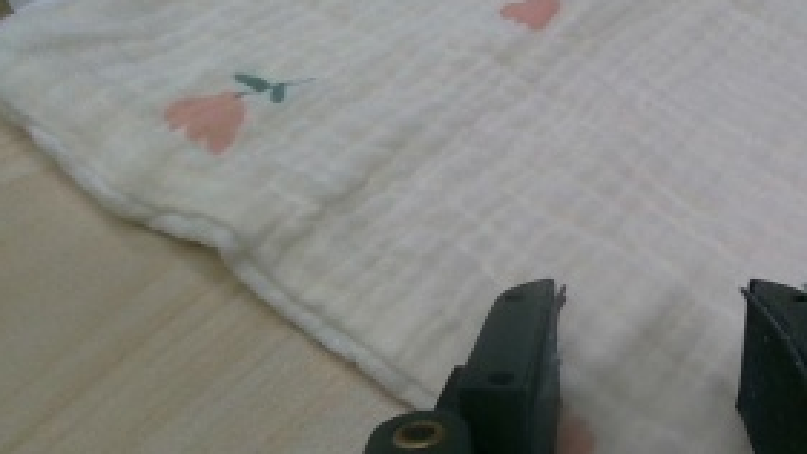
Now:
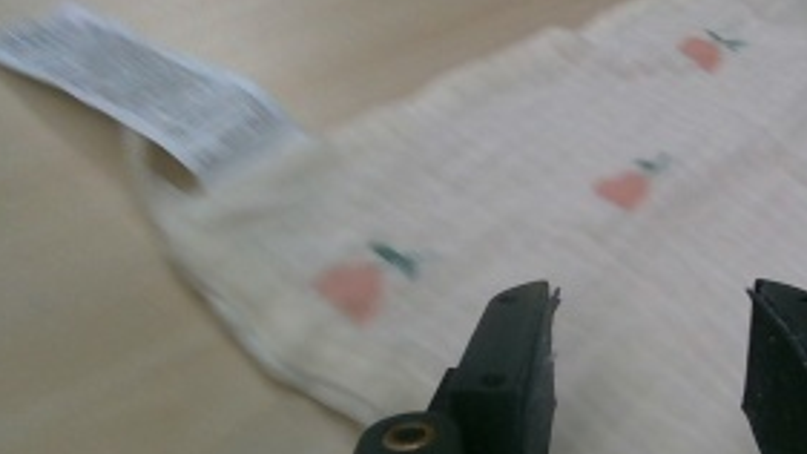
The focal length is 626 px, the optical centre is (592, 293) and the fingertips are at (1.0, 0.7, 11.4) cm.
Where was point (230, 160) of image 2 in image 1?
out of view
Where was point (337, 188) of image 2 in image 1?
[191, 16]
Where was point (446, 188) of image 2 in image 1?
[324, 14]
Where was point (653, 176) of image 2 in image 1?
out of view
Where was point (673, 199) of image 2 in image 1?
[591, 20]
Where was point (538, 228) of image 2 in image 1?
[433, 51]
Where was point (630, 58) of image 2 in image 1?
out of view
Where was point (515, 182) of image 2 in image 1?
[407, 7]
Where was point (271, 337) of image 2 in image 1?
[107, 168]
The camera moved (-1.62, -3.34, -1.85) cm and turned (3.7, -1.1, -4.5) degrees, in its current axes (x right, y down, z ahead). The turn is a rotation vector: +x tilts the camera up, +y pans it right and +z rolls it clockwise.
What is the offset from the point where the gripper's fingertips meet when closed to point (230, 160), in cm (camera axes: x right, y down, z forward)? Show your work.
Same point in image 1: out of view, so can't triangulate
Estimated depth ≈ 16.4 cm
Right of the camera = (x - centre x) · depth / focal length = (230 - 592) · 16.4 / 626 = -9.5 cm
Down from the camera = (y - centre y) · depth / focal length = (160 - 293) · 16.4 / 626 = -3.5 cm
Offset = (right, down, depth) - fingertips = (-9.5, -3.5, 16.4) - (1.0, 0.7, 11.4) = (-10.5, -4.2, 5.0) cm
Between the fingers? no
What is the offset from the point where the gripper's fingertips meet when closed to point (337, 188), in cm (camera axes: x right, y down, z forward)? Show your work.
Same point in image 1: (191, 16)
Lens distortion: small
With the camera's turn undone = (191, 16) rotated by (-3.7, 1.1, 4.5) degrees = (239, 37)
Disparity in y = 37 - 188 = -151 px
Pixels from centre = 37 - 293 = -256 px
Depth = (focal length · move down - pixels from centre · move ahead) / disparity = (626 · (-3.34) - (-256) · (-1.85)) / (-151) = (-2090.84 - 473.6) / (-151) = -2564.44 / (-151) = 17.0 cm
Right of the camera = (x - centre x) · depth / focal length = (337 - 592) · 17.0 / 626 = -6.9 cm
Down from the camera = (y - centre y) · depth / focal length = (188 - 293) · 17.0 / 626 = -2.9 cm
Offset = (right, down, depth) - fingertips = (-6.9, -2.9, 17.0) - (1.0, 0.7, 11.4) = (-7.9, -3.6, 5.6) cm
Between the fingers? no
